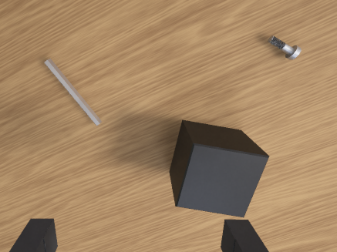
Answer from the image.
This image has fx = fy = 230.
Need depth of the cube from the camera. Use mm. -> Approximately 178 mm.
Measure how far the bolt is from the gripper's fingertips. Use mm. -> Approximately 184 mm.
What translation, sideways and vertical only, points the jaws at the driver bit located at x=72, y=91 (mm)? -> Left: 60 mm; up: 67 mm.
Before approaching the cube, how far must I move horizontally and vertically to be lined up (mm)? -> Right: 58 mm; up: 16 mm.
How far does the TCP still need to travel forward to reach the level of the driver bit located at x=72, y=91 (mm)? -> Approximately 102 mm.
